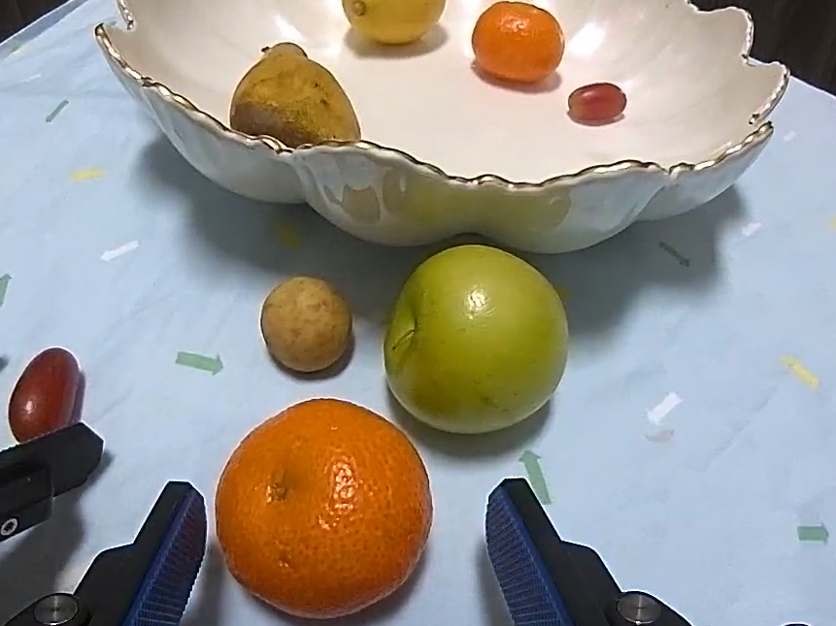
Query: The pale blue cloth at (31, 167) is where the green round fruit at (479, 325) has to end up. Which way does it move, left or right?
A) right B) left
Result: B
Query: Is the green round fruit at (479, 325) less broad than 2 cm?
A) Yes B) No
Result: B
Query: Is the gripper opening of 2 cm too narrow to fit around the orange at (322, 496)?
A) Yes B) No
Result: A
